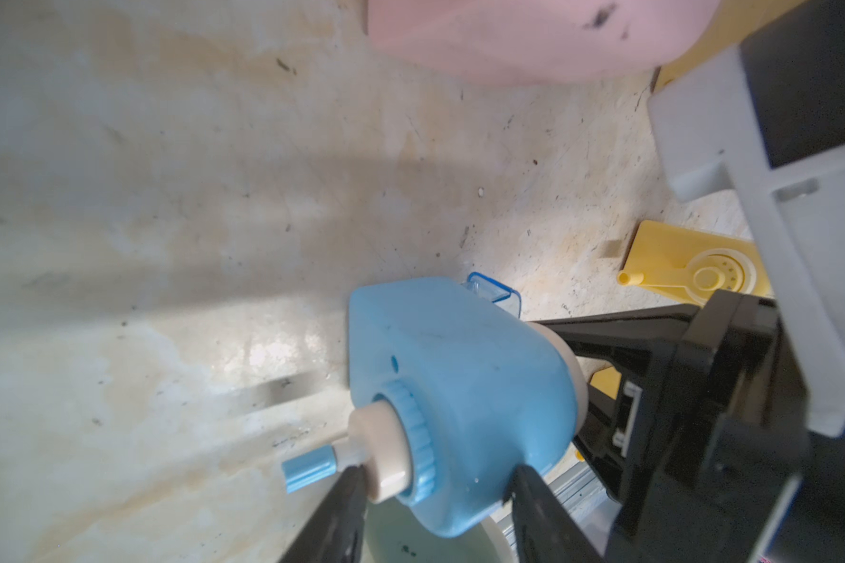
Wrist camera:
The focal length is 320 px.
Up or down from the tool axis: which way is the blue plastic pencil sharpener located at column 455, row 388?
Up.

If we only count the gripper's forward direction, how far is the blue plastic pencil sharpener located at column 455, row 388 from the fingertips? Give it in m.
0.007 m.

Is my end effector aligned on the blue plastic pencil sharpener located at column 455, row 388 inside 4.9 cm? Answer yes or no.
Yes.

